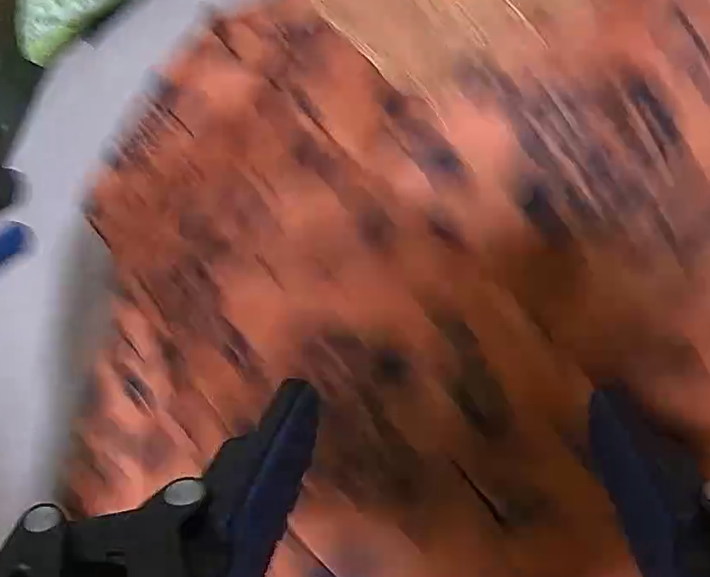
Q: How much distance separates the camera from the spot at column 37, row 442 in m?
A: 0.324 m
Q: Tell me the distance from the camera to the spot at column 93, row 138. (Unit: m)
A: 0.451 m
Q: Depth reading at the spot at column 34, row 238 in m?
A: 0.452 m
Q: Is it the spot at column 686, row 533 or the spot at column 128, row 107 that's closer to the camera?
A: the spot at column 686, row 533
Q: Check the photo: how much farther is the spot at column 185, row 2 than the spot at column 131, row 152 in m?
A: 0.125 m
